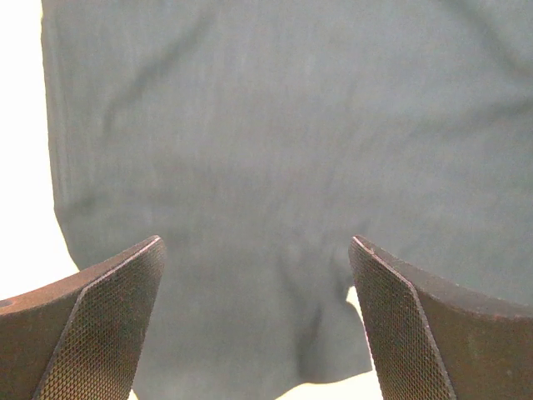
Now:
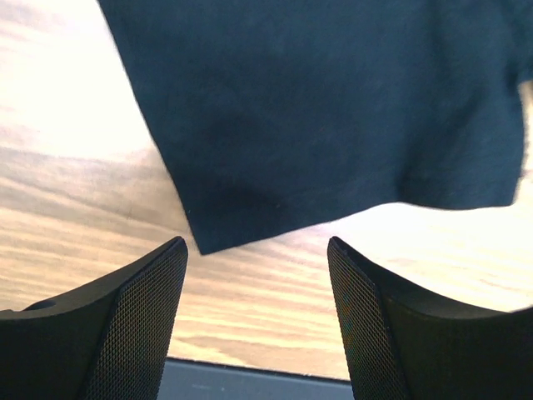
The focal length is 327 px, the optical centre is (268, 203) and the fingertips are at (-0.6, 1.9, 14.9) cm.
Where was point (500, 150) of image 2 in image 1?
[347, 335]
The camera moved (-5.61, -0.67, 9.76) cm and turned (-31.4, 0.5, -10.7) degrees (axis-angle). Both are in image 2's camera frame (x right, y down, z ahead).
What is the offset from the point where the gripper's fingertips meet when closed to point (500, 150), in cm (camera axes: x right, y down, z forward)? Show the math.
Same point in image 1: (347, 335)
Lens distortion: small
With the camera's turn undone = (347, 335) rotated by (31.4, -0.5, 10.7) degrees = (331, 161)
Parallax in x = 331 - 500 = -169 px
Pixels from centre = 331 - 268 = 63 px
Depth = (focal length × move right - pixels from centre × move ahead) / parallax = (327 × (-5.61) - 63 × 9.76) / (-169) = (-1834.47 - 614.88) / (-169) = -2449.35 / (-169) = 14.5 cm
Right of the camera = (x - centre x) × depth / focal length = (500 - 268) × 14.5 / 327 = 10.3 cm
Down from the camera = (y - centre y) × depth / focal length = (150 - 203) × 14.5 / 327 = -2.4 cm
From the fingertips = (right, down, depth) - fingertips = (10.3, -2.4, 14.5) - (-0.6, 1.9, 14.9) = (10.9, -4.3, -0.4) cm
If I closed now, would that point be between the fingertips? no
